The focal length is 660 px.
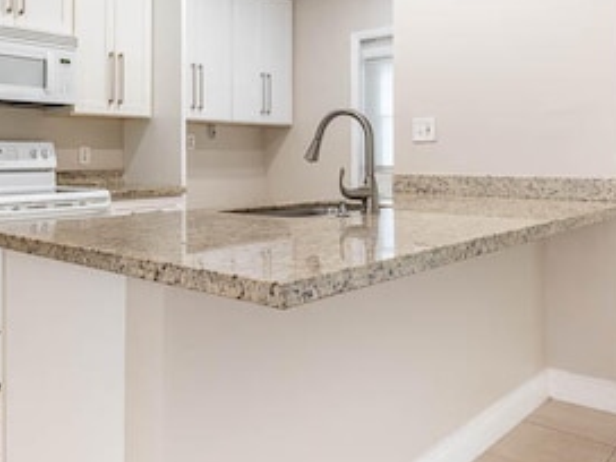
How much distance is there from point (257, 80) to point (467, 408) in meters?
2.83

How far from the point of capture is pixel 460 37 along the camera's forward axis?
3.14 metres

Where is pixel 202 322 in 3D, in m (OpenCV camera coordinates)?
(-0.22, 0.18, 1.36)

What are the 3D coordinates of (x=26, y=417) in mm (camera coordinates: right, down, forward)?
(-711, 465, 1634)

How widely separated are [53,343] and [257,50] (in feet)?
11.3

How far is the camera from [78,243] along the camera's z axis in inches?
49.0

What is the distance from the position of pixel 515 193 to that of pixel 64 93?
7.34 feet

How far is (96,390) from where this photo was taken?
1424 millimetres

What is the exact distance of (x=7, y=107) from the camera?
11.3ft

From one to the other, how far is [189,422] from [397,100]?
234 centimetres

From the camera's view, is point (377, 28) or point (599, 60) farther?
point (377, 28)

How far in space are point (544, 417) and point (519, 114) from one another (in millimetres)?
1251

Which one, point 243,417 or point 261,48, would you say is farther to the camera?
point 261,48

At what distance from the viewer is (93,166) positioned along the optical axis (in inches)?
157

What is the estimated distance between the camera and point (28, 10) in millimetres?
3111

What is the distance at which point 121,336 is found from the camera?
1352 mm

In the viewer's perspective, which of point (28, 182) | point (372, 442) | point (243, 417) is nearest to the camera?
point (243, 417)

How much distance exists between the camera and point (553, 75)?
2940 millimetres

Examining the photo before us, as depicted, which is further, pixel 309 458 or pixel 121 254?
pixel 309 458

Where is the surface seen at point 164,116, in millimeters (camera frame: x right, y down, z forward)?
(-880, -697, 3889)

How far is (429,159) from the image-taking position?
3.30 meters

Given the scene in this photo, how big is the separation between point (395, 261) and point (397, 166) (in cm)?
222

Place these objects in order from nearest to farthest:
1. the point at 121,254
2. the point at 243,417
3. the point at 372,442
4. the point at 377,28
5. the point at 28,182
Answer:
1. the point at 121,254
2. the point at 243,417
3. the point at 372,442
4. the point at 28,182
5. the point at 377,28
